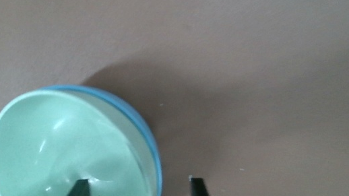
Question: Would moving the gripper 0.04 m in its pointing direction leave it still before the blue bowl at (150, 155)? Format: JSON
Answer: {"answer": false}

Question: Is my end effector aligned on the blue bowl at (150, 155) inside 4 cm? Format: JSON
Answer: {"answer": true}

